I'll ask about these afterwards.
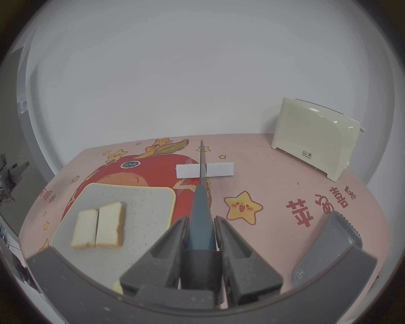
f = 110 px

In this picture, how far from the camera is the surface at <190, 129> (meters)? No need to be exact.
0.41 m.
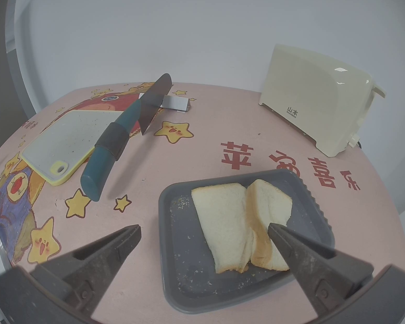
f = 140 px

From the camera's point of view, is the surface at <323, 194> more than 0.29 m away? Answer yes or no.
No.
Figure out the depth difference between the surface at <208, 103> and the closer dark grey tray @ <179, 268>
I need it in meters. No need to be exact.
0.25 m.
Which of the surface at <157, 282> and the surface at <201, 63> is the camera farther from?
The surface at <201, 63>.
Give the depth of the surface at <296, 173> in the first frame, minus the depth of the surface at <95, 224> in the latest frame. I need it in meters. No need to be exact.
0.11 m.
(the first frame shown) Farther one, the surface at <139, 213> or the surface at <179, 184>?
The surface at <179, 184>.
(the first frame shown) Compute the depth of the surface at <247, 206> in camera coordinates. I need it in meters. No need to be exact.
0.16 m.
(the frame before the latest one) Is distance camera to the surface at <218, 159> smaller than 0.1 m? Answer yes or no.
No.
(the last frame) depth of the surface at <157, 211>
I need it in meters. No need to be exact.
0.13 m.
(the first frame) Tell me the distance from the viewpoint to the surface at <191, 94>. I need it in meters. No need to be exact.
0.34 m.
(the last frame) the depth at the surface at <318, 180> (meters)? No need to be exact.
0.16 m.
